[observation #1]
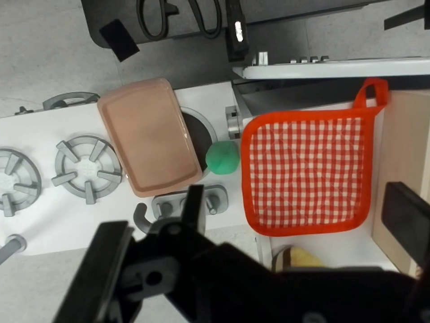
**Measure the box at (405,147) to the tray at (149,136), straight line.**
Around 50.6cm.

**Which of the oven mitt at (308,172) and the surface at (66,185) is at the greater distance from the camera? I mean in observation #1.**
The surface at (66,185).

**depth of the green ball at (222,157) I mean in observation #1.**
Around 60.6cm.

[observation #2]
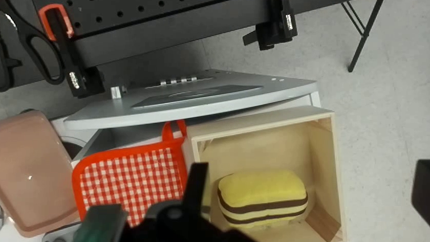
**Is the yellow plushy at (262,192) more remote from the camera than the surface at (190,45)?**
No.

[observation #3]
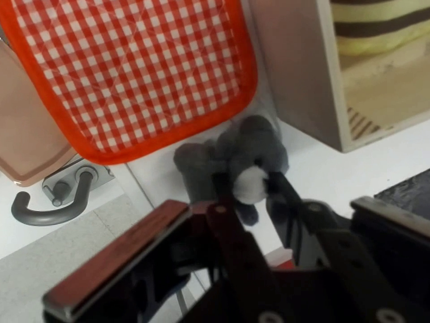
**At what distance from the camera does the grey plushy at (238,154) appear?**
Around 16.7cm.

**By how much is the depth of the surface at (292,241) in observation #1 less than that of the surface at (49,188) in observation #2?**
44.6cm.

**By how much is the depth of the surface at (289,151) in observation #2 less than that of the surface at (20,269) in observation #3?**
70.8cm.

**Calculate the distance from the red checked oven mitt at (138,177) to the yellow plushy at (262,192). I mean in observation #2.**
Around 12.2cm.

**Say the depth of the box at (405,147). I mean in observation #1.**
Around 22.4cm.

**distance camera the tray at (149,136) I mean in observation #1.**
Around 65.5cm.

